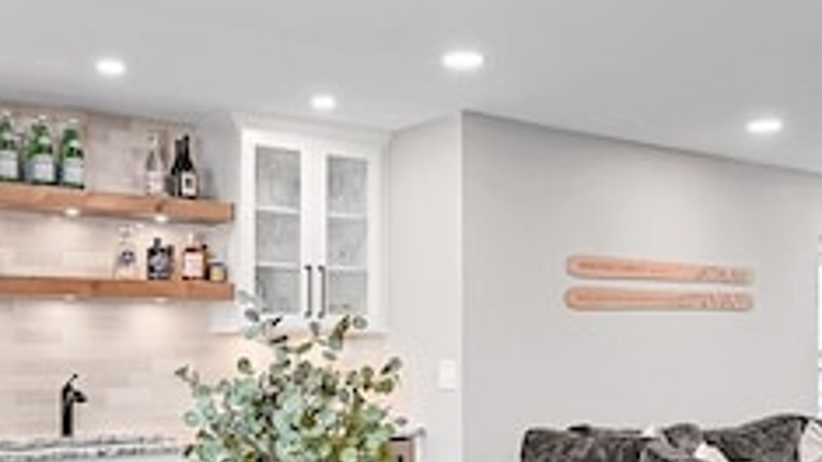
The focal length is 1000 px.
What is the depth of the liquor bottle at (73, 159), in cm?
426.6
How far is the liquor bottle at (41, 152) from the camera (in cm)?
420.3
